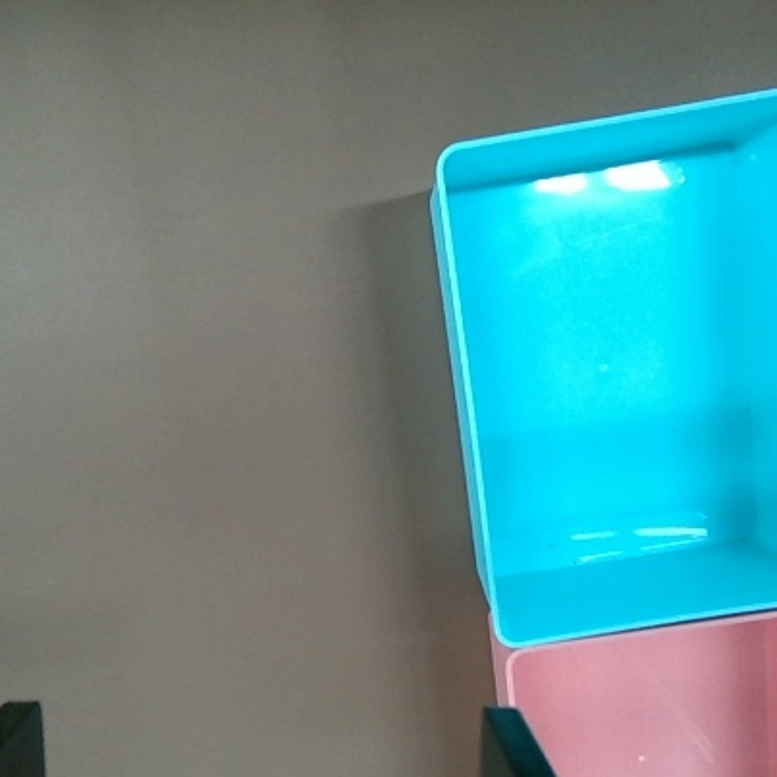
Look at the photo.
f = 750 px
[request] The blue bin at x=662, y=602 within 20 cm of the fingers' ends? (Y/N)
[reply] N
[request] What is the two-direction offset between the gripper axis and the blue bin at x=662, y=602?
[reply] 24.2 cm to the right; 7.8 cm down
